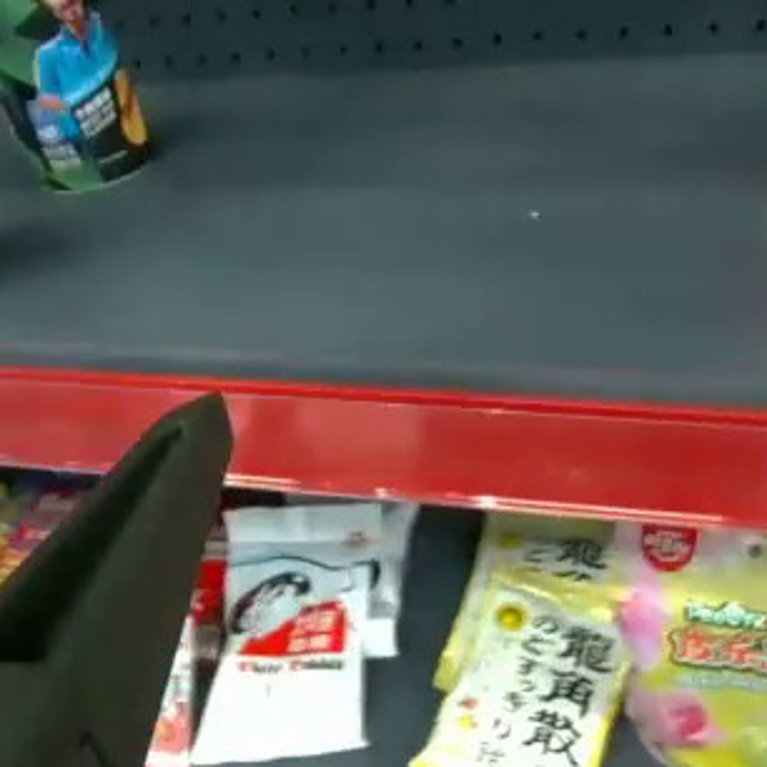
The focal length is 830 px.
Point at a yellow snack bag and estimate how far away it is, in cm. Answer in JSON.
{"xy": [527, 710], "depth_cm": 61.0}
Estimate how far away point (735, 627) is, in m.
0.497
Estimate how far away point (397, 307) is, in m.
0.308
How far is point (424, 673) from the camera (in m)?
0.668
